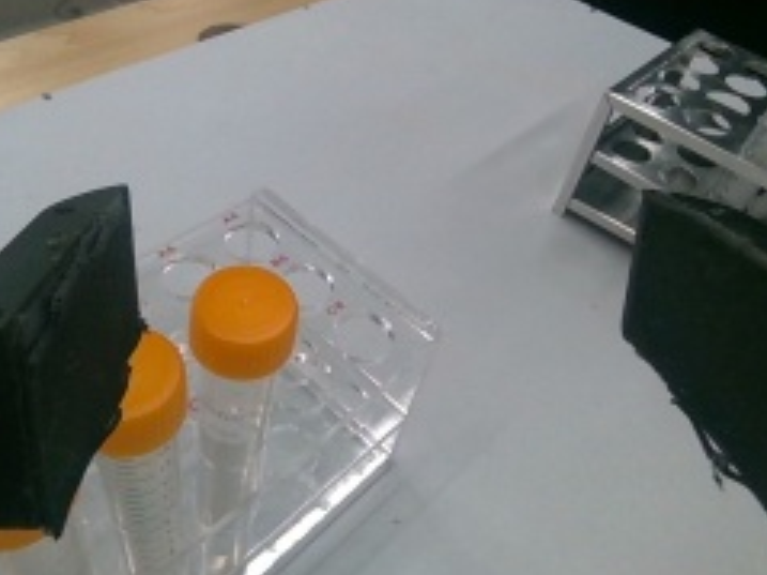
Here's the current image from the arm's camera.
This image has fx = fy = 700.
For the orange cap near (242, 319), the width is 2.0 centimetres.
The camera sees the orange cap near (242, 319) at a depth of 13.2 centimetres.
